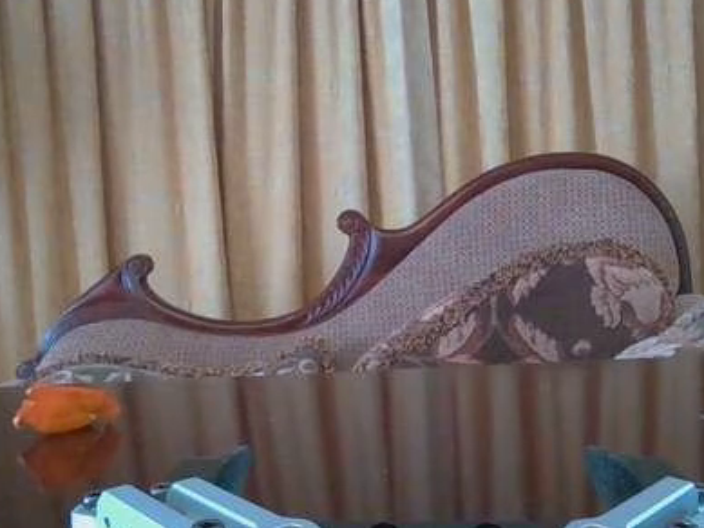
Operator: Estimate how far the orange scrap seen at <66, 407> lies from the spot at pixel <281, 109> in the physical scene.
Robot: Best guess: 76.6 in.
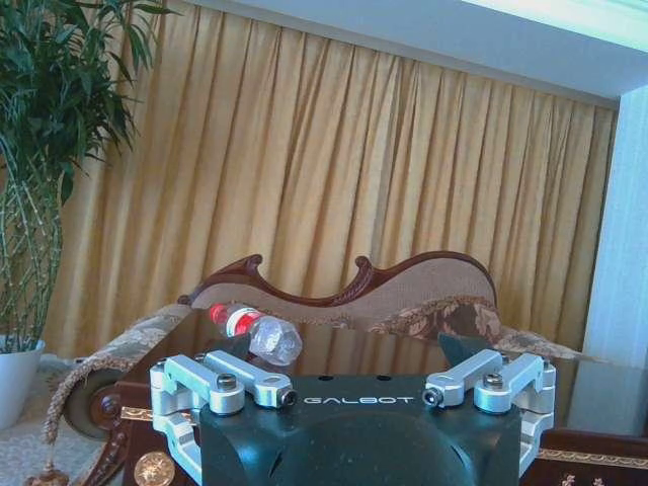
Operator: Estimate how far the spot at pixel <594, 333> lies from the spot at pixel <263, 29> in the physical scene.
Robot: Best guess: 110.8 in.
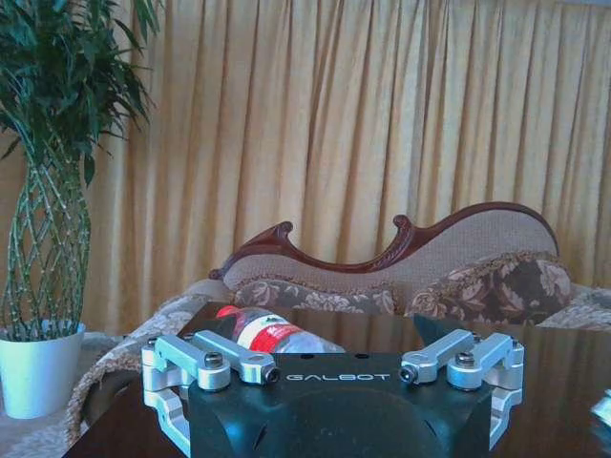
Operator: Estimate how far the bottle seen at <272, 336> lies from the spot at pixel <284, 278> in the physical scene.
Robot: Best guess: 50.0 in.
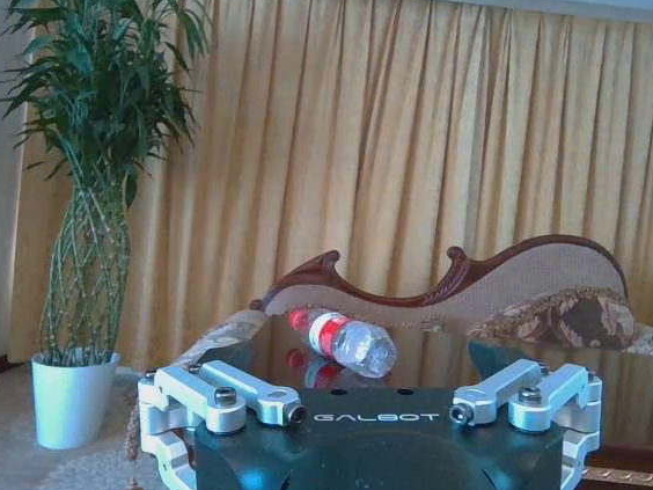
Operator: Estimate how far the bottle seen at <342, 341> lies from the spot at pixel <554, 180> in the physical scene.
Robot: Best guess: 95.6 in.
